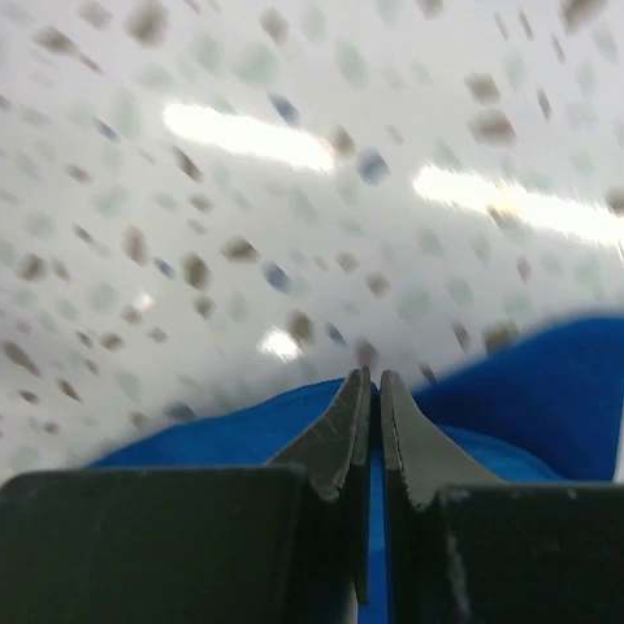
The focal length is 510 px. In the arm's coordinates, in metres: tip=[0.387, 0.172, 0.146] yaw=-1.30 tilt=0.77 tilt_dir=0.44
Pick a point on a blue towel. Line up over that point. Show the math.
Blue towel: pixel (533, 410)
Spot straight below the gripper: (418, 322)
Offset right in the picture: about 0.062 m
Offset up in the picture: about -0.045 m
Picture right, in the arm's axes = (cos(yaw), sin(yaw)) = (cos(-1.30), sin(-1.30)) = (0.267, -0.964)
Picture up, in the arm's axes = (-sin(yaw), cos(yaw)) = (0.964, 0.267)
Move = offset right * picture right + offset up * picture up = 0.062 * (0.267, -0.964) + (-0.045) * (0.964, 0.267) = (-0.027, -0.072) m
Goal = tip + move = (0.387, 0.172) + (-0.027, -0.072) = (0.360, 0.100) m
Length of the move = sqrt((-0.027)^2 + (-0.072)^2) = 0.077 m
Lined up already (within 0.02 m)? 0.077 >= 0.02, so no
